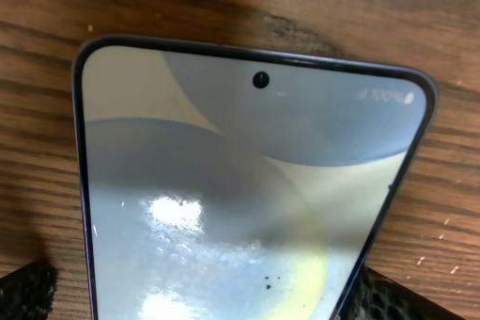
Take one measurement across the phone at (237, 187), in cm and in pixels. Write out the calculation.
Actual span ≈ 8.3 cm
Edge pixels: (81, 187), (397, 187)
Apparent span = 397 − 81 = 316 px
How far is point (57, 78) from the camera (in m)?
0.069
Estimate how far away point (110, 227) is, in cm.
8.4
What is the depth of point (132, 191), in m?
0.079
